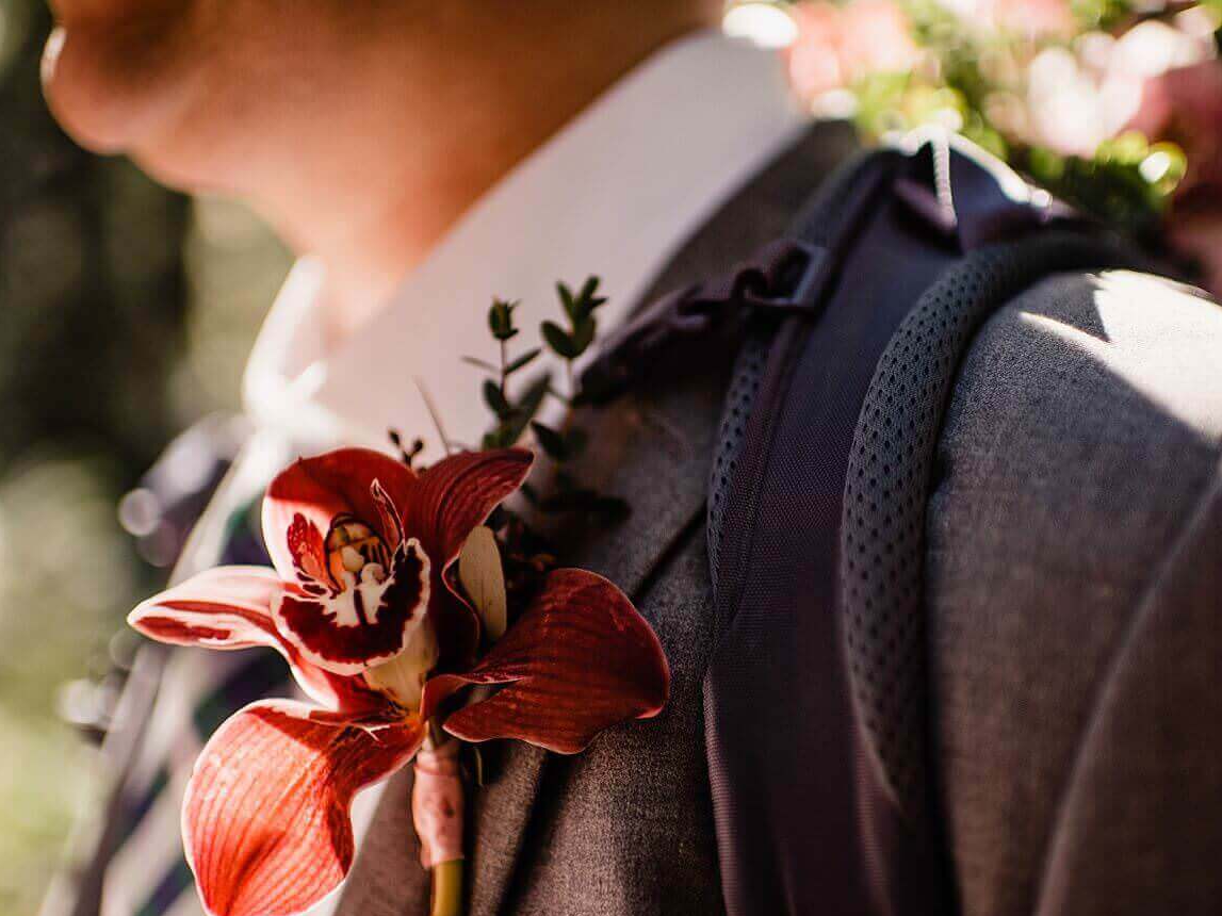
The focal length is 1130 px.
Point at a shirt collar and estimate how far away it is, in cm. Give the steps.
Pixel: (532, 246)
Edge pixels: (273, 428), (781, 74)
Size in the image = √((781 - 273)² + (428 - 74)²) = 619 px
Real size ≈ 15.2 cm
Depth = focal length · real size / size in the image = 1130 · 15.2 / 619 = 27.7 cm
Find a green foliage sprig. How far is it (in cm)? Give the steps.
Pixel: (540, 389)
Edge pixels: (556, 287), (563, 513)
Size in the image = √((563 - 556)² + (513 - 287)²) = 226 px
Real size ≈ 4.4 cm
Depth = focal length · real size / size in the image = 1130 · 4.4 / 226 = 22.0 cm
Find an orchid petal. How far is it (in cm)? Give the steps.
Pixel: (246, 627)
Edge pixels: (169, 589), (384, 707)
Size in the image = √((384 - 169)² + (707 - 589)²) = 245 px
Real size ≈ 4.2 cm
Depth = focal length · real size / size in the image = 1130 · 4.2 / 245 = 19.4 cm
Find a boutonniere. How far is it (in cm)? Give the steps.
Pixel: (393, 667)
Edge pixels: (196, 883), (589, 288)
Size in the image = √((589 - 196)² + (883 - 288)²) = 713 px
Real size ≈ 12.0 cm
Depth = focal length · real size / size in the image = 1130 · 12.0 / 713 = 19.0 cm
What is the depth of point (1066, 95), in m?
0.318
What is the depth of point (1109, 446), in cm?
16.9
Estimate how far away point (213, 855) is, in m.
0.182
